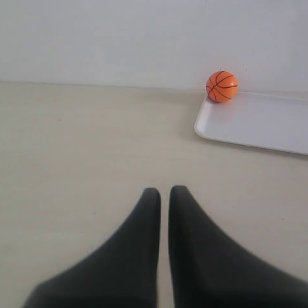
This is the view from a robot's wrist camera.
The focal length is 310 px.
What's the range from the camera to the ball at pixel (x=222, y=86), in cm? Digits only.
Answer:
59.6
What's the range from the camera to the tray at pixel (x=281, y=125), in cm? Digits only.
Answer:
55.2
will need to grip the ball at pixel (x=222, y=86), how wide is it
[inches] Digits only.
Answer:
2.3
